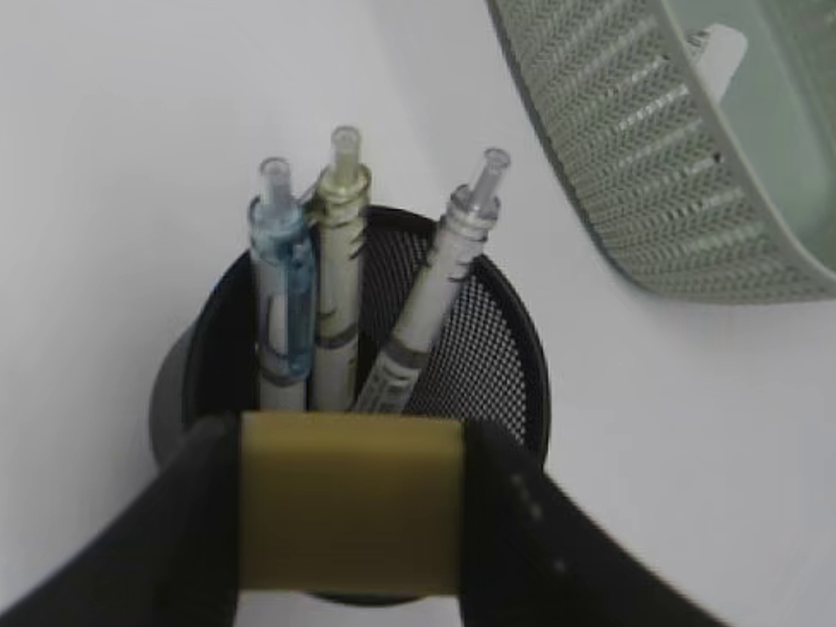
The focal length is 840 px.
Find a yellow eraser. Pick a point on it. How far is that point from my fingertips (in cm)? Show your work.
Where the fingertips would meet: at (346, 478), depth ~ 12.0 cm
Yellow eraser: at (348, 504), depth ~ 10.9 cm
Forward = object depth - fingertip depth = 10.9 - 12.0 = -1.1 cm
Right of the fingertips ~ 0.0 cm
Down from the fingertips ~ 0.0 cm
Straight-line distance = sqrt(forward**2 + right**2 + down**2) = sqrt((-1.1)**2 + 0.0**2 + 0.0**2) = 1.1 cm
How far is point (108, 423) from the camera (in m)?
0.259
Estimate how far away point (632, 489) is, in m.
0.304
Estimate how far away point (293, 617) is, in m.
0.261
